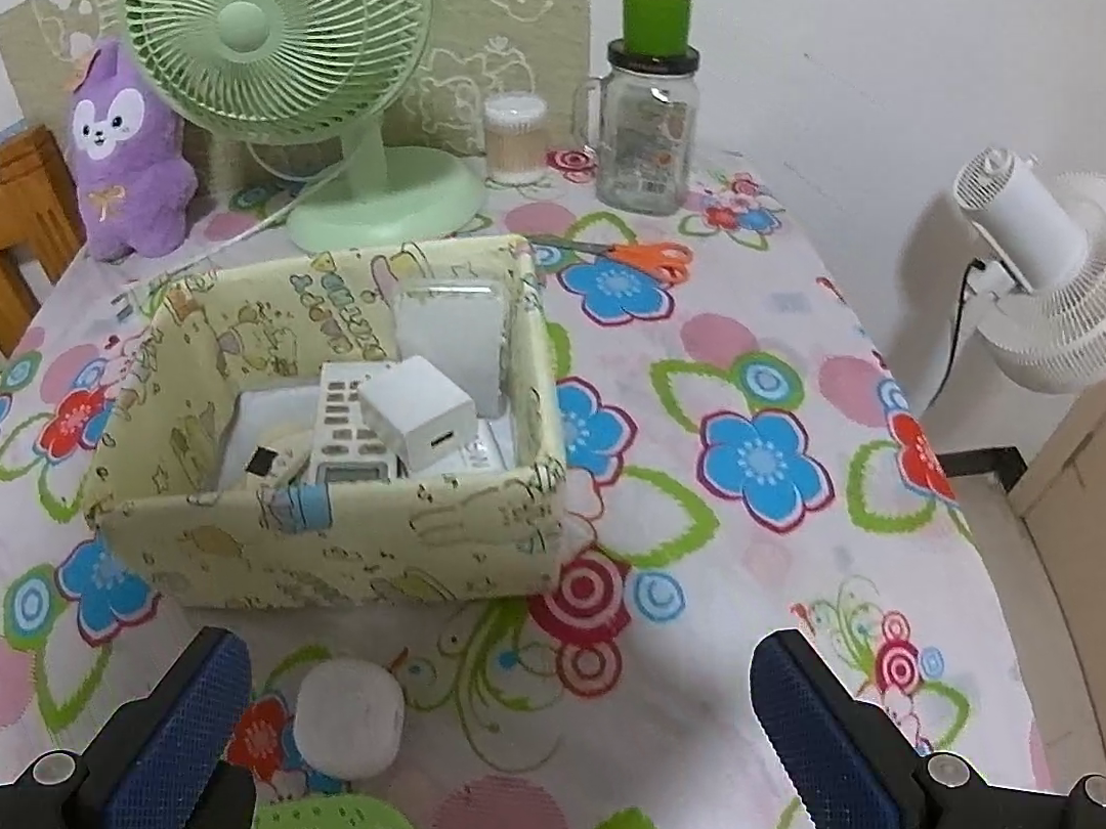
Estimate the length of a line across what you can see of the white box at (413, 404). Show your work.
True span ≈ 5.3 cm
Edges: (383, 370), (454, 451)
Span in pixels = √((454 - 383)² + (451 - 370)²) = 108 px
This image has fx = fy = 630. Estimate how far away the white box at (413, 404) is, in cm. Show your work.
Depth = focal length · true span / span in pixels = 630 · 5.3 / 108 = 30.9 cm
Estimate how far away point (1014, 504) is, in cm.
107.0
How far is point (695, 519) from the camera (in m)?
0.313
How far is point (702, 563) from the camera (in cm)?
29.7
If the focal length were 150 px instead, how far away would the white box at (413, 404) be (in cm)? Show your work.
Depth = focal length · true span / span in pixels = 150 · 5.3 / 108 = 7.4 cm
